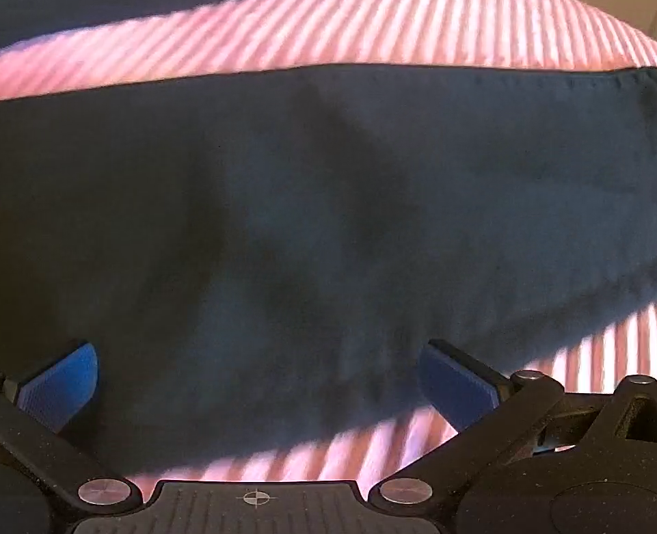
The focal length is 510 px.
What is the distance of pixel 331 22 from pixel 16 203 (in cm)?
22.5

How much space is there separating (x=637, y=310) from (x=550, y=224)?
0.202 feet

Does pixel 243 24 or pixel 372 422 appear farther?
pixel 243 24

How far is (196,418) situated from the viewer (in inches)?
6.34

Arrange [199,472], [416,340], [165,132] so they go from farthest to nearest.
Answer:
[165,132], [416,340], [199,472]

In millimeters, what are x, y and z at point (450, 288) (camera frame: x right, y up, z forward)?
(49, -9, 204)

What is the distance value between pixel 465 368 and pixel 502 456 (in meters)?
0.04

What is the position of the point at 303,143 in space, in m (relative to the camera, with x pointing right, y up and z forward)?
(-0.011, 0.058, 0.236)

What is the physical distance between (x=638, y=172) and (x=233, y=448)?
26.9 cm

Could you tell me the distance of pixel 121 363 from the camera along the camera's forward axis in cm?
16.5

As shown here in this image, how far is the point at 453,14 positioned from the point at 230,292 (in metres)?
0.28

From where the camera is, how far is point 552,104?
0.948 feet

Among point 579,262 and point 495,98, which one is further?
point 495,98

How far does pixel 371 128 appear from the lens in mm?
246

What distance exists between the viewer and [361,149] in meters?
0.24

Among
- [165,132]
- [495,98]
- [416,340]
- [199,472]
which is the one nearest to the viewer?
[199,472]

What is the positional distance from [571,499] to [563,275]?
17.7 centimetres

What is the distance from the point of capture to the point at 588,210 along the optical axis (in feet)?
0.79

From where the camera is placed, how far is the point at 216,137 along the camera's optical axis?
0.23 m

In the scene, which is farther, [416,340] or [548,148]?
[548,148]

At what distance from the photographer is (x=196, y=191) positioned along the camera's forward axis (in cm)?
21.2

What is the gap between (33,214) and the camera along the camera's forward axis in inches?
7.57

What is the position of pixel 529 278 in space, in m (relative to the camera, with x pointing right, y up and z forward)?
(0.088, -0.006, 0.212)
